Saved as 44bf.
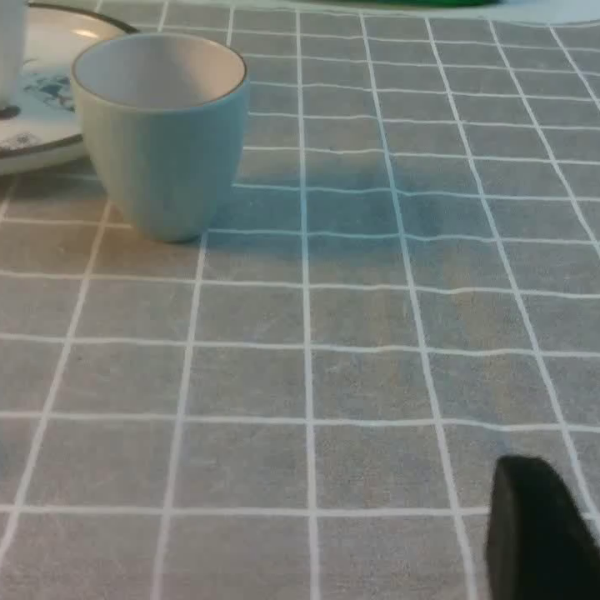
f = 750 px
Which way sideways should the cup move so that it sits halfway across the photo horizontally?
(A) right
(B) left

A

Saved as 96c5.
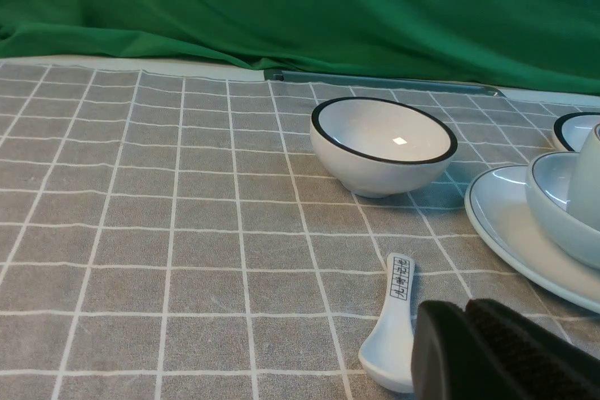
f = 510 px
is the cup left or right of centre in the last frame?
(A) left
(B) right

B

